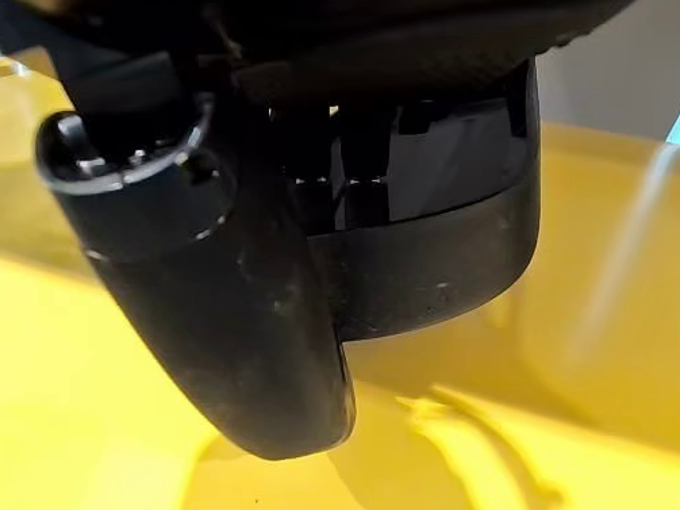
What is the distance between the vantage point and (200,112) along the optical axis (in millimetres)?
54

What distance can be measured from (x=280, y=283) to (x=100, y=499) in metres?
0.108

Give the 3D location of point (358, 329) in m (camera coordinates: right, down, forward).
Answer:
(0.004, 0.015, 0.082)

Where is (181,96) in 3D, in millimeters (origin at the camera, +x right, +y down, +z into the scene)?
(-20, -20, 51)

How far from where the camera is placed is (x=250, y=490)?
0.403 ft

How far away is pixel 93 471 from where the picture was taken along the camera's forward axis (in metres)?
0.125

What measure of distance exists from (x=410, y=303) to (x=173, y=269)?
45 millimetres

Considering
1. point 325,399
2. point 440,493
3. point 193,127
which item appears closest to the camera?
point 193,127

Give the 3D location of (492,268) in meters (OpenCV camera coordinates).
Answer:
(0.030, 0.003, 0.081)

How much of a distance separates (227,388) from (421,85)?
59mm

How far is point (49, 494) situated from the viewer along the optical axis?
0.120 m

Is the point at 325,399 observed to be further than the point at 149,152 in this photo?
Yes

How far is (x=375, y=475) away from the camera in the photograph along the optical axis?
127 mm

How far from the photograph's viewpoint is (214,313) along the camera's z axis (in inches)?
2.38

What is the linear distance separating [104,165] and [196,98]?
1.5 centimetres

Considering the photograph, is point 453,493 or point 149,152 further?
point 453,493

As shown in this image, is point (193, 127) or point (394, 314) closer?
point (193, 127)

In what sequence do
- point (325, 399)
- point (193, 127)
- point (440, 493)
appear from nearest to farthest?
point (193, 127), point (325, 399), point (440, 493)

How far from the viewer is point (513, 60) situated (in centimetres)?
6.0

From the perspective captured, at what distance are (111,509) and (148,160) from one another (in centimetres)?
11.7

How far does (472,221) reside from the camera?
7.6cm

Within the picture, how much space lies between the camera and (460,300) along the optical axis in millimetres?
81
